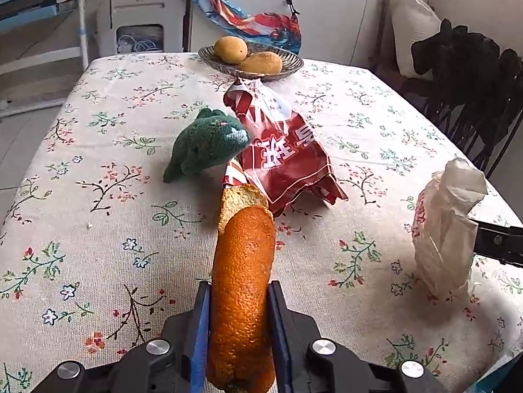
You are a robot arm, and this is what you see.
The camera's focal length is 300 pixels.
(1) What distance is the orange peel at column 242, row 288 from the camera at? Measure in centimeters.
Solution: 10.9
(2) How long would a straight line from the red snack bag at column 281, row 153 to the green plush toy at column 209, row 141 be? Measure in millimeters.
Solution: 65
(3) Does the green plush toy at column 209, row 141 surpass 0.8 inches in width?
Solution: yes
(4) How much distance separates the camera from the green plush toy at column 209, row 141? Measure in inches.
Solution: 7.3
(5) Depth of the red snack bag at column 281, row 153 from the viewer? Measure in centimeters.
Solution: 22.4
